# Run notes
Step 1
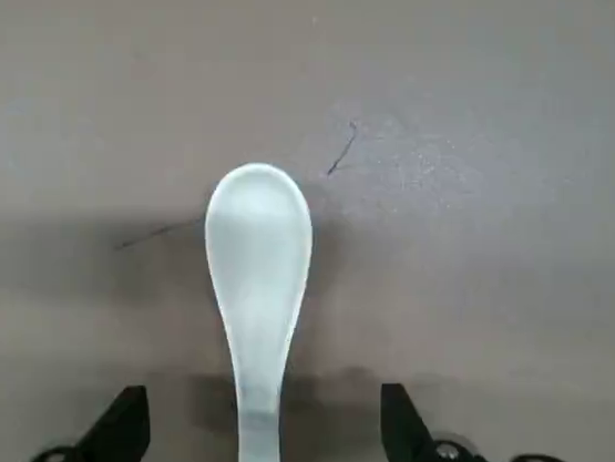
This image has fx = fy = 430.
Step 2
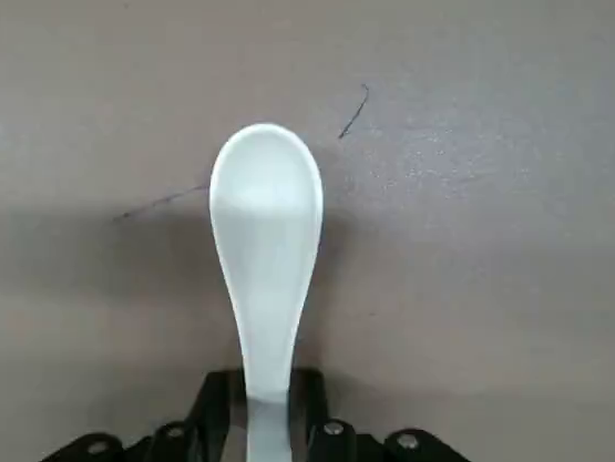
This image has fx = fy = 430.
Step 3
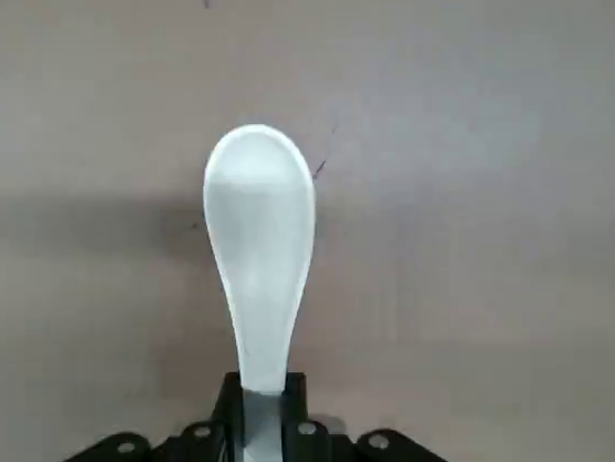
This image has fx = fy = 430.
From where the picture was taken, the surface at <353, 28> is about 22 centimeters away.
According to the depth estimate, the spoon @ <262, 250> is 13 centimeters from the camera.
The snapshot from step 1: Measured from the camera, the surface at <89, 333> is 16 centimeters away.
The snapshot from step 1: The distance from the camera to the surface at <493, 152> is 16 centimeters.
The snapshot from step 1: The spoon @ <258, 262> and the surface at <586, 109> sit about 13 centimeters from each other.
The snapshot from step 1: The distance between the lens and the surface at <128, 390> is 13 centimeters.
